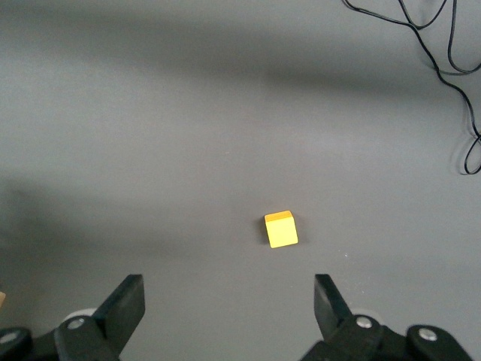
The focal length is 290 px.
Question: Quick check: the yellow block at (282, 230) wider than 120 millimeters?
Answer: no

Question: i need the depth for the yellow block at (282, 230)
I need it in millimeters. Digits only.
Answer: 518

